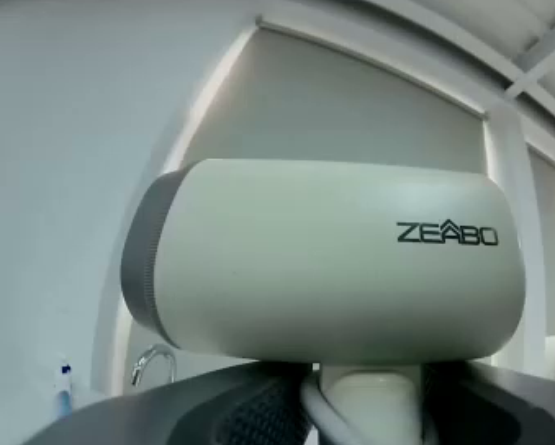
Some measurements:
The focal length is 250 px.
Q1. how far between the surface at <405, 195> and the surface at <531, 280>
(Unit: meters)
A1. about 1.389 meters

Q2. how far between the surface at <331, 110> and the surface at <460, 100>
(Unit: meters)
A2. about 0.957 meters

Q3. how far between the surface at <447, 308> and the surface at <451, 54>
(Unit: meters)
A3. about 1.837 meters

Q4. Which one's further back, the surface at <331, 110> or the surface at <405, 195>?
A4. the surface at <331, 110>

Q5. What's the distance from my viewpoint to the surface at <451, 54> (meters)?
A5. about 1.137 meters

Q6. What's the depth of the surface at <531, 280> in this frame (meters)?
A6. about 0.759 meters

